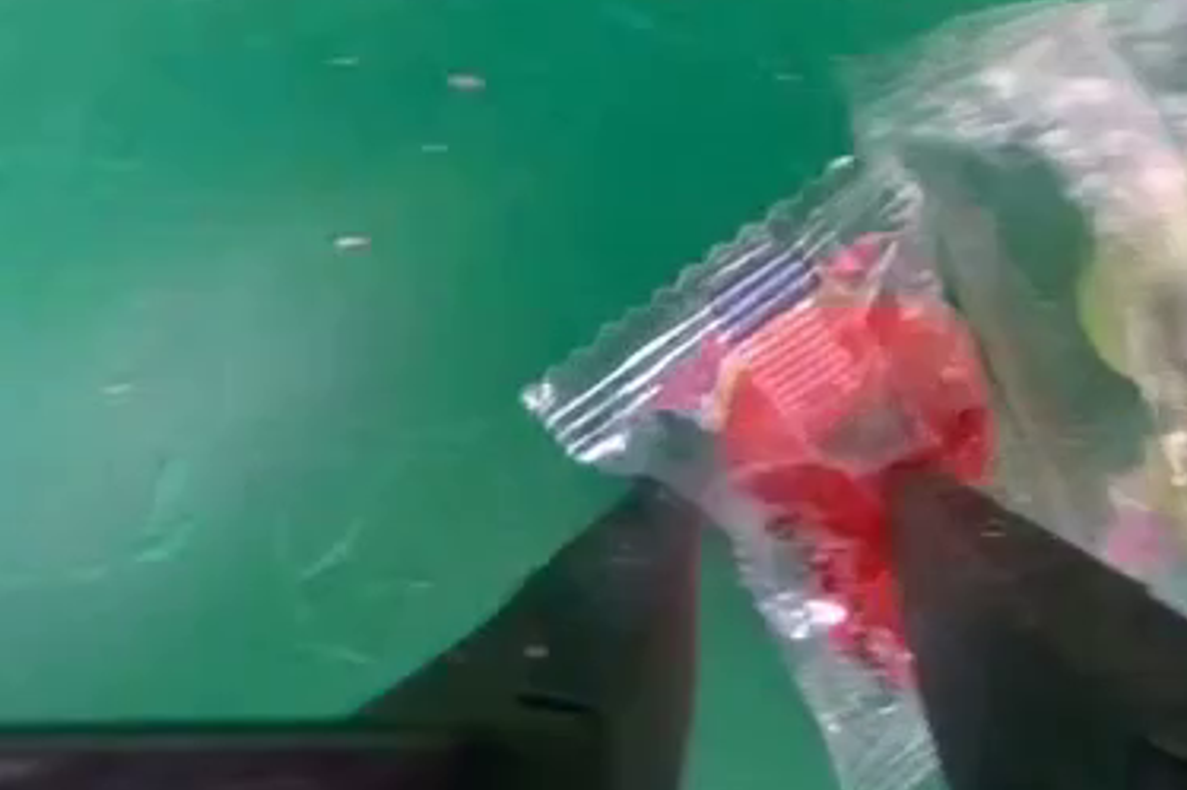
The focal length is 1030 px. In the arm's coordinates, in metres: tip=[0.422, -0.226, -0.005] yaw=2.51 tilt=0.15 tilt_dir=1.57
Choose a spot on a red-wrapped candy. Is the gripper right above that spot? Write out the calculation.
Red-wrapped candy: at (833, 423)
Going straight down, the gripper lands at: (805, 509)
Gap right in the image ≈ 0.001 m
Gap up in the image ≈ 0.016 m
Image right, in the arm's axes = (cos(yaw), sin(yaw)) = (cos(2.51), sin(2.51)) = (-0.807, 0.590)
Image up, in the arm's axes = (-sin(yaw), cos(yaw)) = (-0.590, -0.807)
Move = gap right × image right + gap up × image up = 0.001 × (-0.807, 0.590) + 0.016 × (-0.590, -0.807) = (-0.010, -0.012) m
Goal = tip + move = (0.422, -0.226) + (-0.010, -0.012) = (0.412, -0.238) m
Distance to move = √((-0.010)² + (-0.012)²) = 0.016 m
Lined up (within 0.02 m)? 0.016 < 0.02, so yes
